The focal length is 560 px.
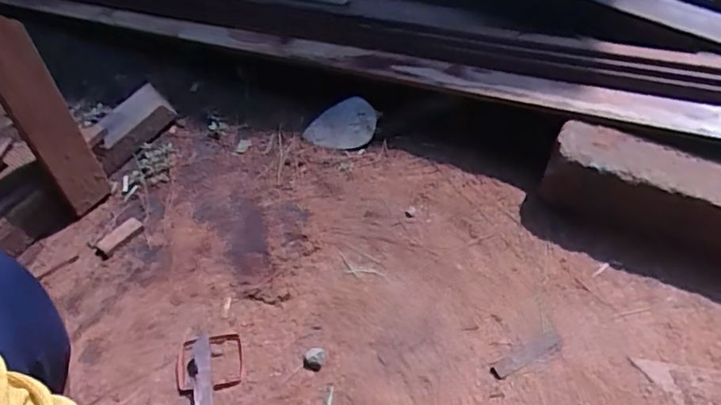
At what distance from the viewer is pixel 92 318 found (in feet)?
2.29

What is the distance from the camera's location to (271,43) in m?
0.92

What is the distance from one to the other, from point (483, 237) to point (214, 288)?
1.157 feet

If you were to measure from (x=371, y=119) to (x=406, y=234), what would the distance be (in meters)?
0.20

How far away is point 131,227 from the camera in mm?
769

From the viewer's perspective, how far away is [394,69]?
826mm

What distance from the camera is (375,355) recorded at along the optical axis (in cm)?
63.7

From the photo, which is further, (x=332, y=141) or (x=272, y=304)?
(x=332, y=141)

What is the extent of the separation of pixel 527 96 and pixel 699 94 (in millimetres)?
210

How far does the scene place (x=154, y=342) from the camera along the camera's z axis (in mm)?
663

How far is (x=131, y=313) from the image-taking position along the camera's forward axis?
68.5 centimetres

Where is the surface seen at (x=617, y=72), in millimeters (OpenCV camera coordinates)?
(348, -176, 761)

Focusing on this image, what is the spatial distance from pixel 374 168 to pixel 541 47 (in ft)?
0.96

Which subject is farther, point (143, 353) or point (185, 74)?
point (185, 74)

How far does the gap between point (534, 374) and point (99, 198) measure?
0.61m

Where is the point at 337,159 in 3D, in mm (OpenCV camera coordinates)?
(-34, -66, 855)

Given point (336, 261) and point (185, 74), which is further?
point (185, 74)

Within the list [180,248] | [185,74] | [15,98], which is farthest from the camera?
[185,74]

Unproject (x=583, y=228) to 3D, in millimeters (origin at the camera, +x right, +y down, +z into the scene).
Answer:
(284, 33, 715)

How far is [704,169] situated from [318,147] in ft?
1.70

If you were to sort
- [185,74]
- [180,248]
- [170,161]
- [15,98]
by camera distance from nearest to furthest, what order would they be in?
[15,98]
[180,248]
[170,161]
[185,74]

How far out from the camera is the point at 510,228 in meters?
0.75

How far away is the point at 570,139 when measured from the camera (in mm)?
721
